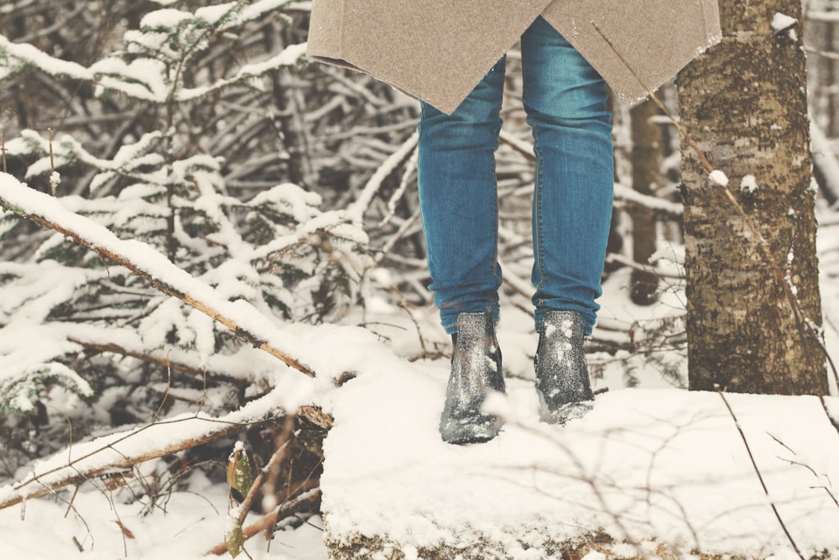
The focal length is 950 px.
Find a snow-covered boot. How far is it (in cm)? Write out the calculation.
Position in the image: (471, 382)
Opposite edges: (463, 444), (480, 313)
Size in the image = sqrt((480 - 463)**2 + (444 - 313)**2) = 132 px
True size ~ 19.5 cm
Distance from the camera = focal length * true size / size in the image = 950 * 19.5 / 132 = 140.3 cm
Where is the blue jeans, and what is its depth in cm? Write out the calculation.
Position in the image: (554, 194)
Opposite edges: (493, 312), (554, 30)
Size in the image = sqrt((554 - 493)**2 + (312 - 30)**2) = 289 px
True size ~ 42.5 cm
Distance from the camera = focal length * true size / size in the image = 950 * 42.5 / 289 = 139.7 cm
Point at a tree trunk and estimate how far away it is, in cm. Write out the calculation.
Position in the image: (645, 185)
Opposite edges: (643, 305), (647, 102)
Size in the image = sqrt((647 - 643)**2 + (305 - 102)**2) = 203 px
True size ~ 70.8 cm
Distance from the camera = focal length * true size / size in the image = 950 * 70.8 / 203 = 331.3 cm
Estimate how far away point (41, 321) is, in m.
1.97
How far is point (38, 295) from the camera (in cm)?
200.0
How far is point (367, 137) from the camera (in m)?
3.46
